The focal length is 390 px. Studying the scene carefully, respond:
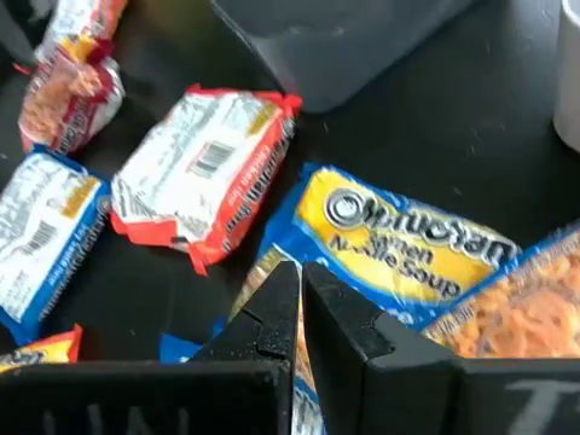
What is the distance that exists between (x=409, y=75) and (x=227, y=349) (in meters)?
0.250

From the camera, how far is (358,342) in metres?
0.064

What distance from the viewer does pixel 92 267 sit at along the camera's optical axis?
30.2 centimetres

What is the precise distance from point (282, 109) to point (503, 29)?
0.484 ft

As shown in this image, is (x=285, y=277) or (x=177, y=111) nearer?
(x=285, y=277)

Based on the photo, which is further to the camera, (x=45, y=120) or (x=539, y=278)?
(x=45, y=120)

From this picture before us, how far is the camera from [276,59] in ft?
0.747

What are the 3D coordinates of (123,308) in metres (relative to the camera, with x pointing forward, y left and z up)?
(0.275, 0.119, -0.065)

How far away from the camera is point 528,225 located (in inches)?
7.97

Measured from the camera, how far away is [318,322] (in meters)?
0.083

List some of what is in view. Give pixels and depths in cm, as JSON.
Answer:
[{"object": "blue-and-yellow packet", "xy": [416, 243], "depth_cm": 19.3}]

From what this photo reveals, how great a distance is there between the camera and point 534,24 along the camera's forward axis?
0.805 feet

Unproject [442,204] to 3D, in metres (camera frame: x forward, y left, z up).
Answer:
(0.222, -0.084, 0.007)

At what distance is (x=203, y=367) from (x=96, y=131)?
0.390 metres

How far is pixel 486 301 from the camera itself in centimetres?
15.2

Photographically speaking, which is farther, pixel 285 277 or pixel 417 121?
pixel 417 121

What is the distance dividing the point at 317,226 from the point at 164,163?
0.394 feet

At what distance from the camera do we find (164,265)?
277mm
